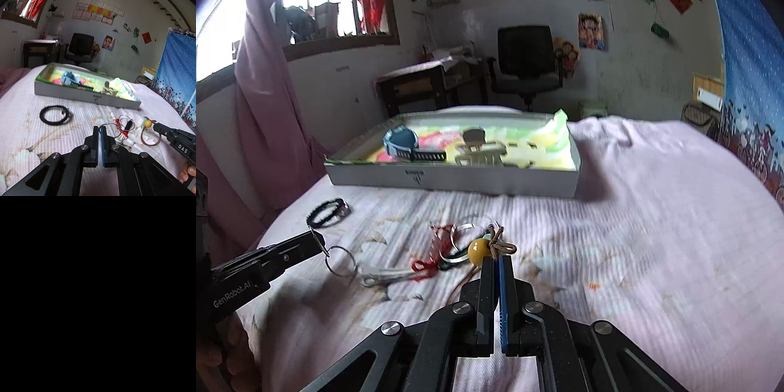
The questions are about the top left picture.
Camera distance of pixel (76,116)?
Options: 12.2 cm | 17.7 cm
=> 17.7 cm
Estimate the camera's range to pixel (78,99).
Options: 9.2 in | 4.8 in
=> 9.2 in
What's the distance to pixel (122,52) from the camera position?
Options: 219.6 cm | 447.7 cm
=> 219.6 cm
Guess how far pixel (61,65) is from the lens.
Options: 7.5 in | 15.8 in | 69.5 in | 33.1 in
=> 15.8 in
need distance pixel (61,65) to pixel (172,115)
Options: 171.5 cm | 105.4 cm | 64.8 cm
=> 64.8 cm
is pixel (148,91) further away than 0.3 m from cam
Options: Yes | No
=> Yes
